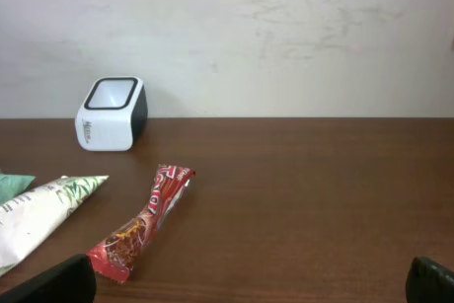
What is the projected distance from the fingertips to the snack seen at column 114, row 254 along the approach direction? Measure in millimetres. about 165 mm
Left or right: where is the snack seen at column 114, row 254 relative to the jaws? left
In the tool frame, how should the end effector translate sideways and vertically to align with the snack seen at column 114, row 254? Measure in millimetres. left 129 mm and down 142 mm
